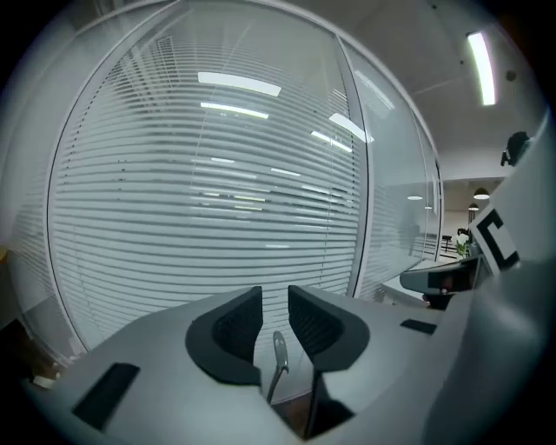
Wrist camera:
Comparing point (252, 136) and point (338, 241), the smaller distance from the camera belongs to point (252, 136).
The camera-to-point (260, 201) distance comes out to 301 millimetres.
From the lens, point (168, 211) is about 234 millimetres away.
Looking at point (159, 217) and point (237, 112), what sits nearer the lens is point (159, 217).
